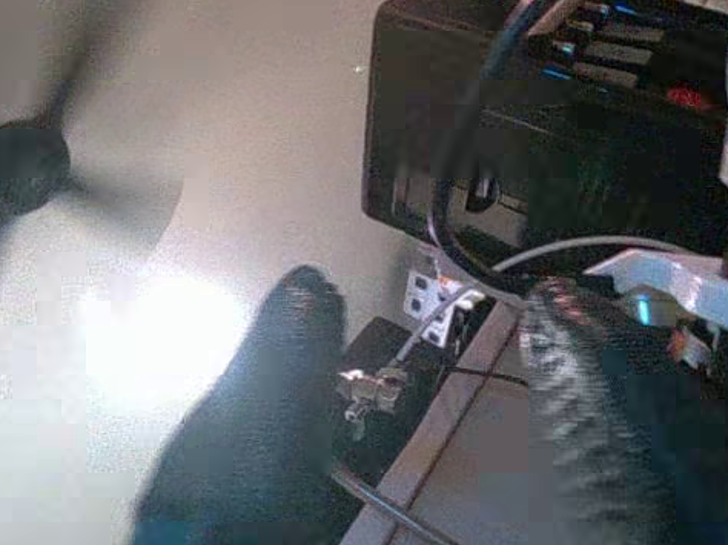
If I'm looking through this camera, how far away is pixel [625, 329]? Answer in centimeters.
8.2 cm.
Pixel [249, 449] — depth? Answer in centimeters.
6.7 cm.
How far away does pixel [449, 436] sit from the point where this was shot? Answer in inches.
31.9 in.
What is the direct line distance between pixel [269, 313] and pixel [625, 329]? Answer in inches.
1.9 in.
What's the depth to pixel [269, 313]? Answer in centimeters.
9.1 cm.
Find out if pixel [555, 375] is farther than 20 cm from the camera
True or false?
False.
